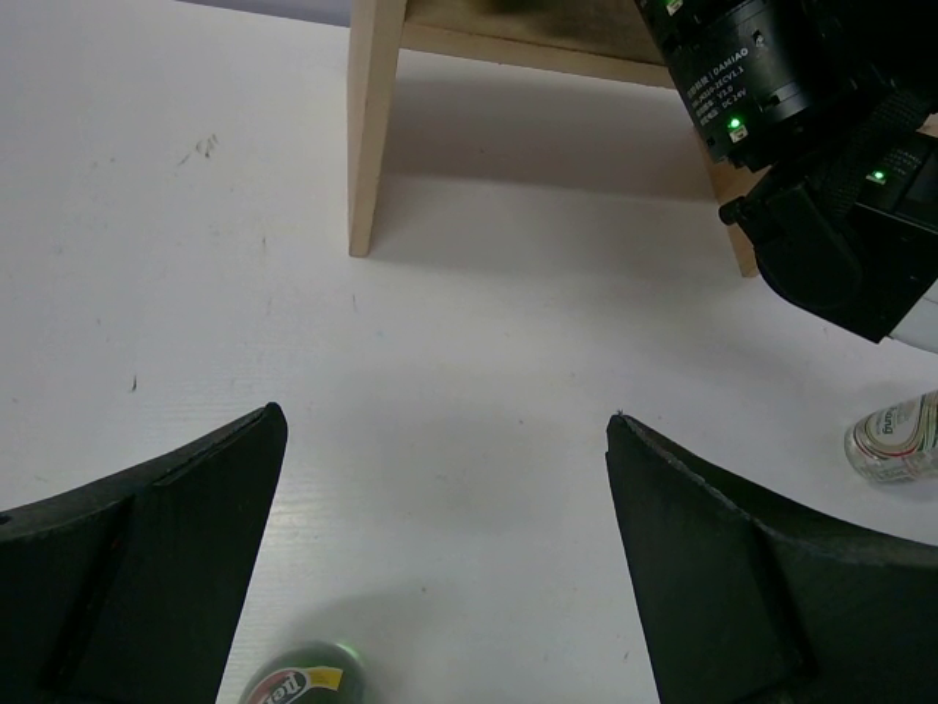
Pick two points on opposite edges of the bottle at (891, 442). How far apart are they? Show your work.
Real span ≈ 6.5 cm
Endpoints: (891, 407), (891, 481)
Span in pixels = 481 - 407 = 74 px
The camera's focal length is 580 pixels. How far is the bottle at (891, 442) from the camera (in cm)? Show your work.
Distance from the camera = focal length × real span / span in pixels = 580 × 6.5 / 74 = 50.9 cm
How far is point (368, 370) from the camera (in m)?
0.436
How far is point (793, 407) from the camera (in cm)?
51.9
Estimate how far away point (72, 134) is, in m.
0.456
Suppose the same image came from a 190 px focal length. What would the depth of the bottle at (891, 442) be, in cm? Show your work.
Distance from the camera = focal length × real span / span in pixels = 190 × 6.5 / 74 = 16.7 cm
